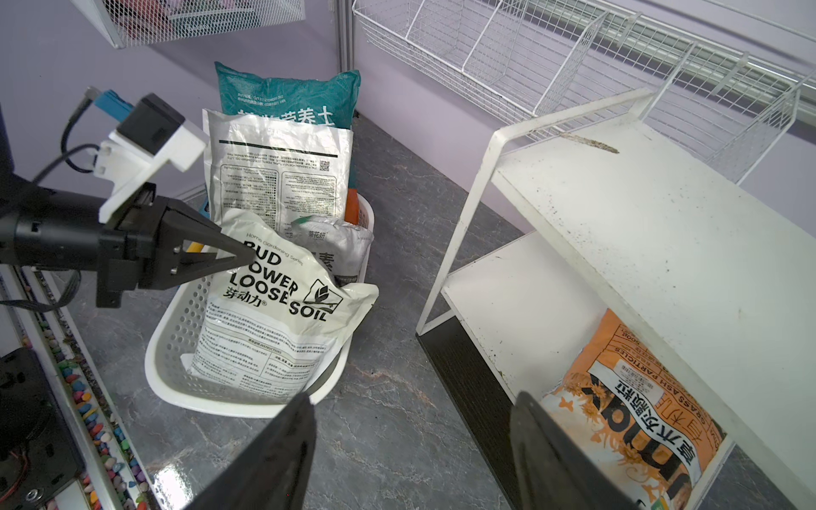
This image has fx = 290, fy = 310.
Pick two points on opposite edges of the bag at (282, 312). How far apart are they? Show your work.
Actual size ≈ 17.9 cm
Edge pixels: (256, 392), (303, 248)
Size in pixels = sqrt((303 - 256)^2 + (392 - 248)^2) = 151 px
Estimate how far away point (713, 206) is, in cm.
22.2
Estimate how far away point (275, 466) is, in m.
0.076
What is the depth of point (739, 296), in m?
0.175
